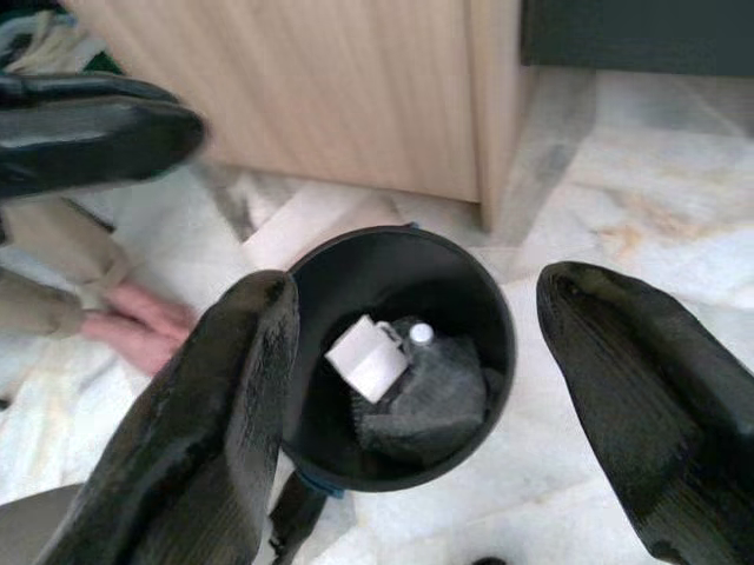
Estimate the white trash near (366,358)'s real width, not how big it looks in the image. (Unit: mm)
The physical width of the white trash near (366,358) comes out to 91 mm.
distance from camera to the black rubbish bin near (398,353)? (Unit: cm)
The black rubbish bin near (398,353) has a depth from the camera of 62.8 cm.
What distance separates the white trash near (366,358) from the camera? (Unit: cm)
The range from the camera to the white trash near (366,358) is 62.6 cm.
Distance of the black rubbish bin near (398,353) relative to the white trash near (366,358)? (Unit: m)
Between the white trash near (366,358) and the black rubbish bin near (398,353), the distance is 0.042 m.
